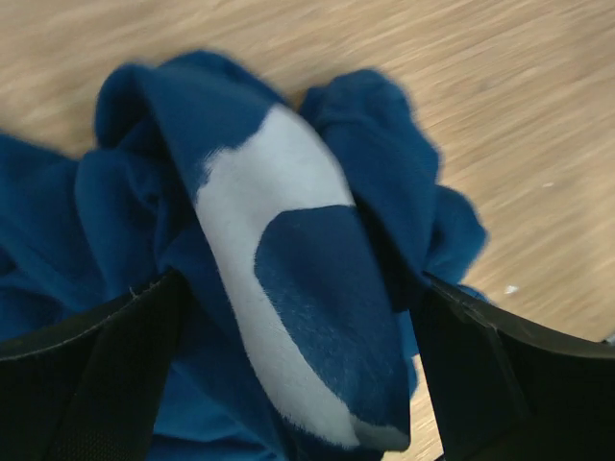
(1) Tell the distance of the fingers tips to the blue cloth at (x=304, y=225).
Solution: 4.0 cm.
